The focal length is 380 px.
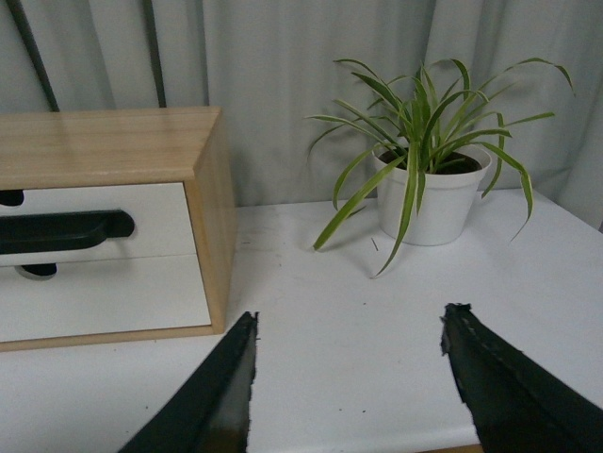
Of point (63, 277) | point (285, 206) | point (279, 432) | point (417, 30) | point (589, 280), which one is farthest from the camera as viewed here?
point (285, 206)

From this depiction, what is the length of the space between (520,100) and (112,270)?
70.1 centimetres

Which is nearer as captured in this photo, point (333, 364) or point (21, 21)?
point (333, 364)

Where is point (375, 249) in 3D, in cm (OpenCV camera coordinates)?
(12.0, 3.0, 61.4)

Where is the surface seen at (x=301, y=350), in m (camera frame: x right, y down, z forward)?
(-0.001, 0.139, 0.436)

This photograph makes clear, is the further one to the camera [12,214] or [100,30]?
[100,30]

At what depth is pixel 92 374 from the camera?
41.0cm

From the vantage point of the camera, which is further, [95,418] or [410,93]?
[410,93]

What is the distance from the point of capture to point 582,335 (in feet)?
1.457

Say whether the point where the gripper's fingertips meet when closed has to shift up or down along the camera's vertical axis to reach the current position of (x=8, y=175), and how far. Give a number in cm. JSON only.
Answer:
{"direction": "up", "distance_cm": 7.3}

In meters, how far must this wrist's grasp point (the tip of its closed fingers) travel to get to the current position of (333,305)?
0.410

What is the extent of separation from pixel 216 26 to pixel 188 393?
2.016 feet

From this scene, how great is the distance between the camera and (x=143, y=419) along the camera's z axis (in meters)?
0.363

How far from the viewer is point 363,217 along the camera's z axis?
0.711m

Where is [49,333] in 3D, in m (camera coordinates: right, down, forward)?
(-0.293, 0.119, 0.432)

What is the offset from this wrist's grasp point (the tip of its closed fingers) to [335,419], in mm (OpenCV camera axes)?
(25, 159, 260)

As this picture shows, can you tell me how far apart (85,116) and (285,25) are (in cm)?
32.9

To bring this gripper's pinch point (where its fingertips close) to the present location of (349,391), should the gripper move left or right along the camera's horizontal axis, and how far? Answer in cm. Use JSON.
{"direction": "right", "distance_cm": 4.1}

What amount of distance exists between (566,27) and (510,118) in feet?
0.504

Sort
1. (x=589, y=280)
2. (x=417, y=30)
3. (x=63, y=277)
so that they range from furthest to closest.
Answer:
(x=417, y=30)
(x=589, y=280)
(x=63, y=277)

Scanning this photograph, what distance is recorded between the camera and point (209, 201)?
0.413m

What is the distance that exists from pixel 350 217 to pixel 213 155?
0.330 metres

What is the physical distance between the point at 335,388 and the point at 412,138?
15.37 inches

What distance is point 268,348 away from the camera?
0.438m

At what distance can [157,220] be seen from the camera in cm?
36.6

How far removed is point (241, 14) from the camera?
565mm

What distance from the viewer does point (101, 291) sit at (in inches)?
15.95
